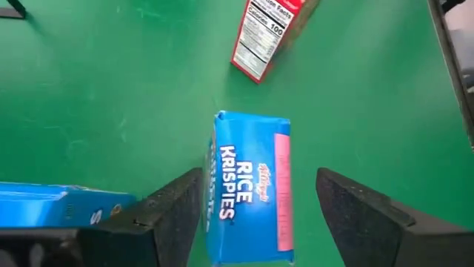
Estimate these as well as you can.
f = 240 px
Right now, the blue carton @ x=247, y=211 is 19 mm from the gripper tips.
